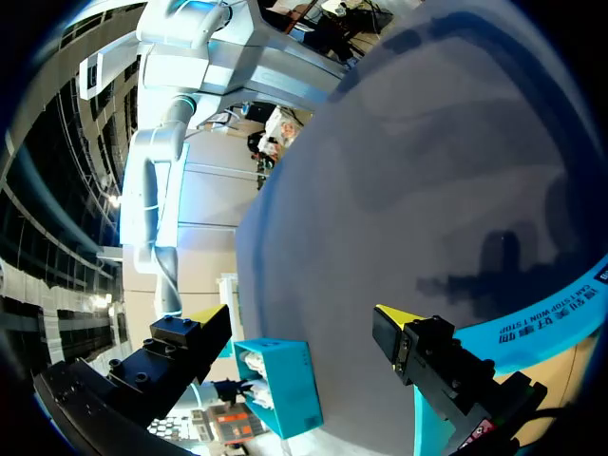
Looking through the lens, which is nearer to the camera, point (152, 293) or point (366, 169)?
point (366, 169)

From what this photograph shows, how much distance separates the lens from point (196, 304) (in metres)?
1.99

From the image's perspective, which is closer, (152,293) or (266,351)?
(266,351)

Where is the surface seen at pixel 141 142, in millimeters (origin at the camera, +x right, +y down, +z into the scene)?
(-492, -275, 419)

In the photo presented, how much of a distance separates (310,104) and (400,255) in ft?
2.70

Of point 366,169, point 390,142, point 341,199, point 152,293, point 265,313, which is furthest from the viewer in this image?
point 152,293

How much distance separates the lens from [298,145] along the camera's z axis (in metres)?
0.62

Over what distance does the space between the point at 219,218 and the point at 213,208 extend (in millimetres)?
154

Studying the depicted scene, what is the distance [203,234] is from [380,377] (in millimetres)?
2349

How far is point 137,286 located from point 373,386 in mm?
2399

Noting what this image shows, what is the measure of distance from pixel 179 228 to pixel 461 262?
2.48 m

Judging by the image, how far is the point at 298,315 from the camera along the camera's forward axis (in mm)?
562

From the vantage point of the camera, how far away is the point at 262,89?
709mm

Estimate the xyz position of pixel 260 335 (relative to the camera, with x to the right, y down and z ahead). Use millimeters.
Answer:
(-187, 468, 815)

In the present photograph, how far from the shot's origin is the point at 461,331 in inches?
7.48

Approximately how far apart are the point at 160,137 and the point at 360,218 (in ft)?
2.00

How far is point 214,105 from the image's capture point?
635 mm

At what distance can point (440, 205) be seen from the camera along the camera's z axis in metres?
0.25

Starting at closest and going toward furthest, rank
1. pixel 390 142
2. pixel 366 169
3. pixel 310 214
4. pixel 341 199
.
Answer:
pixel 390 142
pixel 366 169
pixel 341 199
pixel 310 214

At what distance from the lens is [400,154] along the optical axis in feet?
1.03

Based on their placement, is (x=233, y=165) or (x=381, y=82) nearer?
(x=381, y=82)

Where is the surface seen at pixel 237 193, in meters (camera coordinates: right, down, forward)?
(-0.873, -0.539, 2.609)

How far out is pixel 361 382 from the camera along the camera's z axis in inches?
13.12
